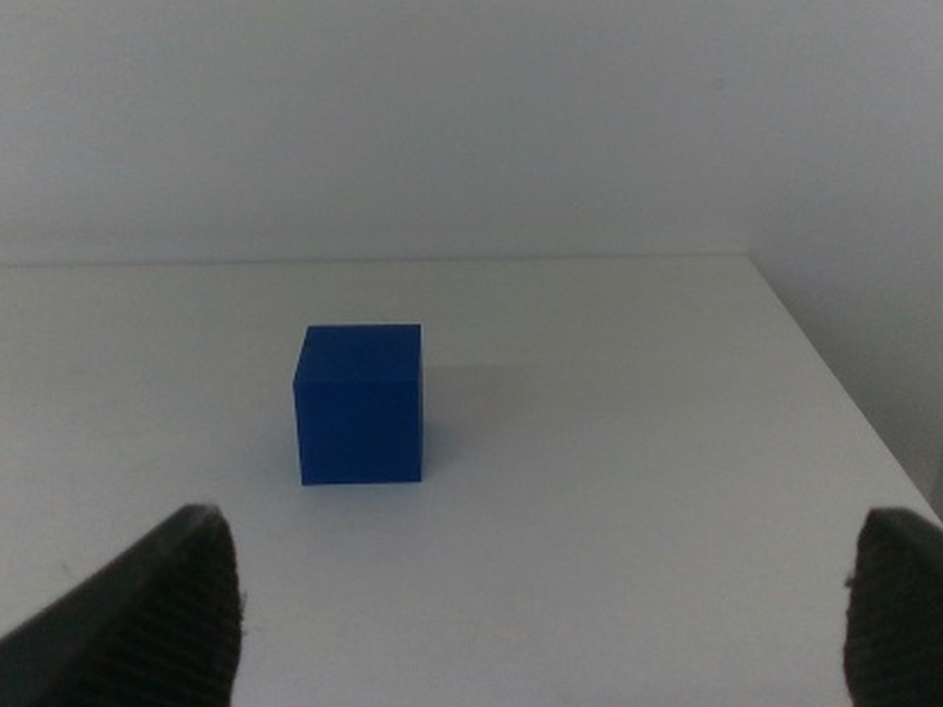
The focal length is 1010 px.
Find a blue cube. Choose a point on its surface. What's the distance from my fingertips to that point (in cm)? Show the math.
Where the fingertips would meet: at (542, 581), depth ≈ 11.9 cm
Blue cube: at (356, 372), depth ≈ 40.8 cm
Ahead = object depth - fingertip depth = 40.8 - 11.9 = 28.9 cm
Right of the fingertips ≈ -5.7 cm
Down from the fingertips ≈ -0.6 cm
Straight-line distance = √(ahead² + right² + down²) = √(28.9² + (-5.7)² + (-0.6)²) = 29.5 cm
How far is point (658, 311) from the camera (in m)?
0.586
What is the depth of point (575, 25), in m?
0.602
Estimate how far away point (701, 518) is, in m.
0.404
